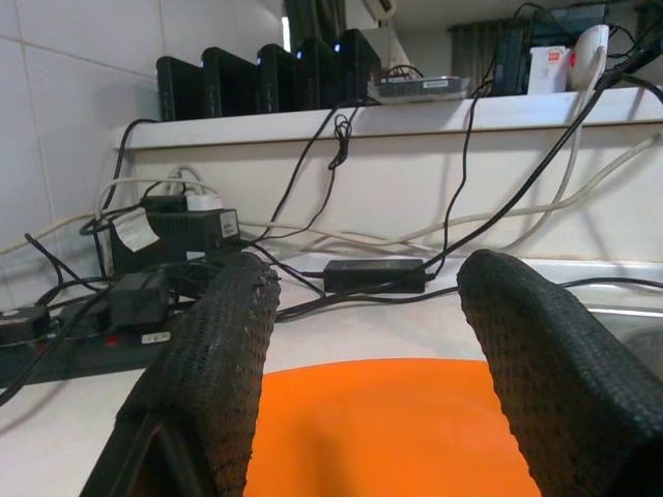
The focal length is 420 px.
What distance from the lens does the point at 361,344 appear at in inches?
16.10

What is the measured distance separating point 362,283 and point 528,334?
48.0 cm

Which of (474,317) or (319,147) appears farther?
(319,147)

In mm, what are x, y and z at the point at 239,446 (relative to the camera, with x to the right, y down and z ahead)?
(-16, 33, 71)

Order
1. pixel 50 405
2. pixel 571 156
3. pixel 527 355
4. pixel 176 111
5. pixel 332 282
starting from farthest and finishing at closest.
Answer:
pixel 176 111
pixel 332 282
pixel 571 156
pixel 50 405
pixel 527 355

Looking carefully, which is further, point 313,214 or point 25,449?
point 313,214

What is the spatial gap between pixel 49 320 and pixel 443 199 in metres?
0.472

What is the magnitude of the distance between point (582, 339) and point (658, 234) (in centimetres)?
57.6

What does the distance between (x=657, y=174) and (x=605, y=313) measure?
18.6cm

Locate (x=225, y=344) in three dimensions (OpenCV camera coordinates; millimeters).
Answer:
(-17, 15, 66)

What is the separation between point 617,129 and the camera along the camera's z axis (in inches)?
19.03

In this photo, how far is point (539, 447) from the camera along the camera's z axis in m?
0.069

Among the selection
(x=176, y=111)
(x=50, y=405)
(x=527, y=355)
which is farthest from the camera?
(x=176, y=111)

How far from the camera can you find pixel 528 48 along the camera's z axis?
539 millimetres

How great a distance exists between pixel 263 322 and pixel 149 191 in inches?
23.75

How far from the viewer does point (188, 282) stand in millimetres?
480

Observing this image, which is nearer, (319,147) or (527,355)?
(527,355)

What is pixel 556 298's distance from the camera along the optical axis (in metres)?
0.070

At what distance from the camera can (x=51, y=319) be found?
40.2cm

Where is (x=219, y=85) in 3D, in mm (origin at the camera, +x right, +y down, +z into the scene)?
(-185, -269, 668)

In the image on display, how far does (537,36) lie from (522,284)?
58.6 centimetres

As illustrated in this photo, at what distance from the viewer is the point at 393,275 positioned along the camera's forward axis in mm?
541

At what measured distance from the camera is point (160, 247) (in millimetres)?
567
